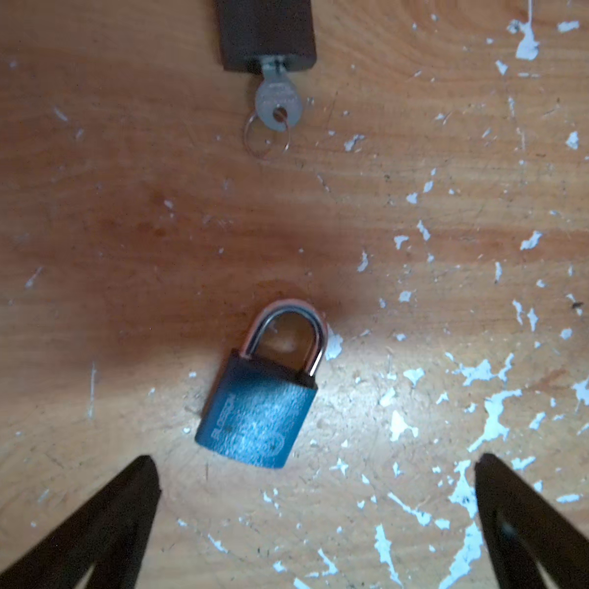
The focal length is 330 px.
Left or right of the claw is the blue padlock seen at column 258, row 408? left
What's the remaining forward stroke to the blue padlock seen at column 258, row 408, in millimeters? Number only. 31
